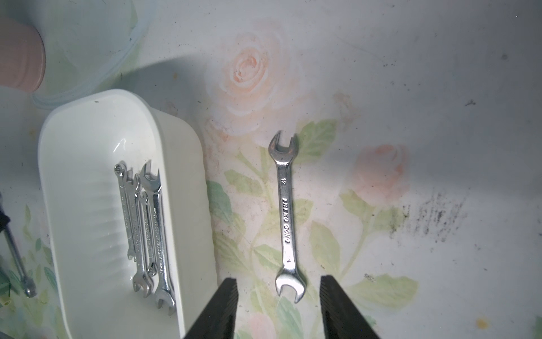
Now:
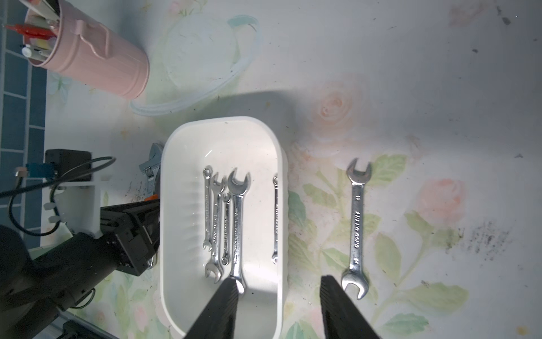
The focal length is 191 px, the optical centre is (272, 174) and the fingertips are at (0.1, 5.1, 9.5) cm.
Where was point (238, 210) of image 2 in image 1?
[157, 211]
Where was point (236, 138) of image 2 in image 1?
[136, 122]
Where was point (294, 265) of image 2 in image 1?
[225, 268]
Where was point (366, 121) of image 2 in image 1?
[286, 82]
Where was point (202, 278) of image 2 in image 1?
[131, 293]
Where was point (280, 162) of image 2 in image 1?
[161, 146]
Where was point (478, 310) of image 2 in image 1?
[431, 303]
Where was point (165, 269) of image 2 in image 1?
[65, 292]
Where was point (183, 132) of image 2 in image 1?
[58, 121]
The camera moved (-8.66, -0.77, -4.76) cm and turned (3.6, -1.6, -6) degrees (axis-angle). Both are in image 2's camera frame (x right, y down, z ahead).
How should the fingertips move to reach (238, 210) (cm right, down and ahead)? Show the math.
Same point in image 1: (157, 211)
Lens distortion: small
Without the rotation = (157, 211) rotated by (-3.6, 1.6, 6) degrees = (159, 211)
Parallax in x = 159 - 238 = -79 px
Pixels from centre = 159 - 272 = -113 px
Depth = (focal length × move right - pixels from centre × move ahead) / parallax = (191 × (-8.66) - (-113) × (-4.76)) / (-79) = (-1654.06 - 537.88) / (-79) = -2191.94 / (-79) = 27.7 cm
Right of the camera ≈ -4.9 cm
Down from the camera ≈ 4.9 cm
From the fingertips = (right, down, depth) - fingertips = (-4.9, 4.9, 27.7) - (0.1, 5.1, 9.5) = (-5.0, -0.2, 18.2) cm
Between the fingers? no
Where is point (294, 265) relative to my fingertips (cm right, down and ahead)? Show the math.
Same point in image 1: (225, 268)
Lens distortion: small
Without the rotation = (225, 268) rotated by (-3.6, 1.6, 6) degrees = (219, 277)
Parallax in x = 219 - 294 = -75 px
Pixels from centre = 219 - 272 = -53 px
Depth = (focal length × move right - pixels from centre × move ahead) / parallax = (191 × (-8.66) - (-53) × (-4.76)) / (-75) = (-1654.06 - 252.28) / (-75) = -1906.34 / (-75) = 25.4 cm
Right of the camera ≈ 2.8 cm
Down from the camera ≈ 11.2 cm
From the fingertips = (right, down, depth) - fingertips = (2.8, 11.2, 25.4) - (0.1, 5.1, 9.5) = (2.7, 6.1, 15.9) cm
Between the fingers? no
